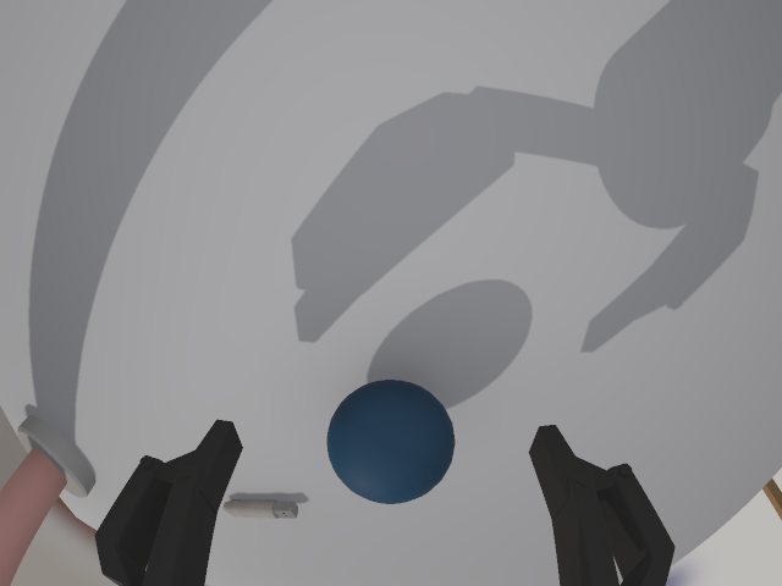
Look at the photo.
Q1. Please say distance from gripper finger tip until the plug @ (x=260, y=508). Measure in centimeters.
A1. 11.9 cm

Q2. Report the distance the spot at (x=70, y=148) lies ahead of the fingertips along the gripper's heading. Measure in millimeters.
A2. 31 mm

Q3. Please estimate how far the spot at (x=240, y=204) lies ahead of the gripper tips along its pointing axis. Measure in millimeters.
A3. 29 mm

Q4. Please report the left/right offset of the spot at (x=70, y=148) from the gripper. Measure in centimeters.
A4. 12.6 cm to the left

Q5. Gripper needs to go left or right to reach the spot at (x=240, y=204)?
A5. Left

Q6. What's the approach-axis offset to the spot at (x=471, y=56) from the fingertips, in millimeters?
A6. 27 mm

